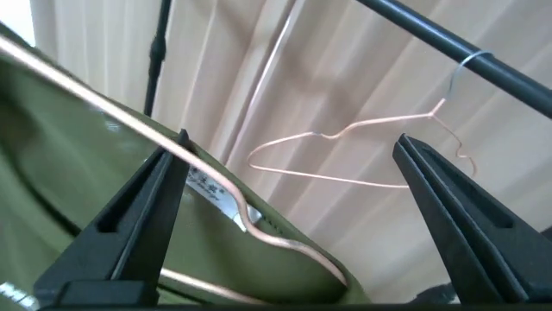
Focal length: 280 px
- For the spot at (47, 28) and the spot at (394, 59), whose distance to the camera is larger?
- The spot at (47, 28).
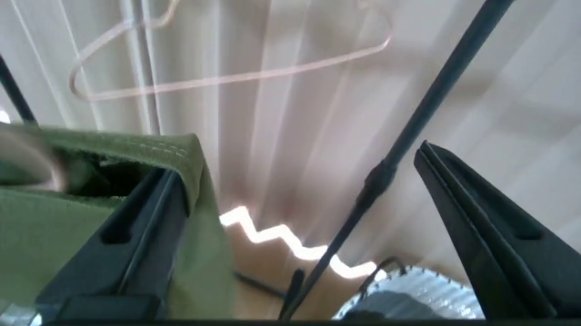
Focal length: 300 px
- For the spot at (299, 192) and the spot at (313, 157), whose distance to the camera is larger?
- The spot at (299, 192).
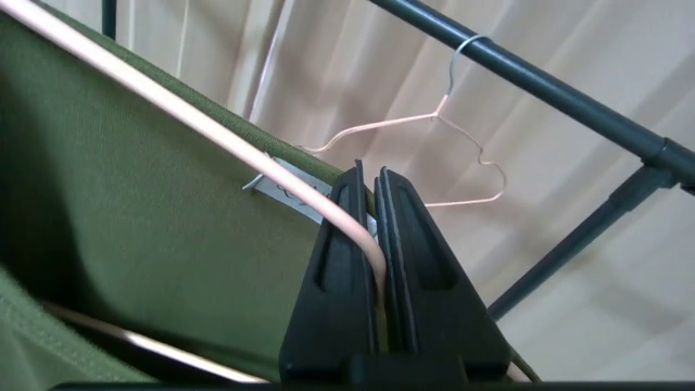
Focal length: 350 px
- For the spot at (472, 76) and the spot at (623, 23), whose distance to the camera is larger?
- The spot at (472, 76).
